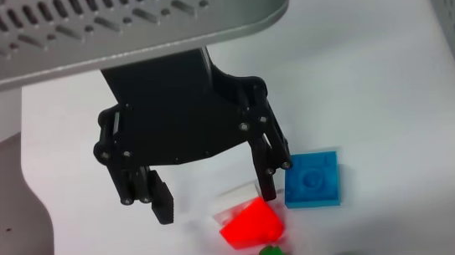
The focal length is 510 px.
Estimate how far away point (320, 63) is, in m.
0.345
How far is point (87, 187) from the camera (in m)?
0.344
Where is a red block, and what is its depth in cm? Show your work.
Location: (255, 226)
Edge pixels: (233, 247), (274, 212)
Apparent size = sqrt((274 - 233)**2 + (247 - 212)**2) = 54 px
Real size ~ 3.1 cm
Distance from the camera = focal length * real size / apparent size = 510 * 3.1 / 54 = 29.3 cm
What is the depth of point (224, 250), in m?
0.300
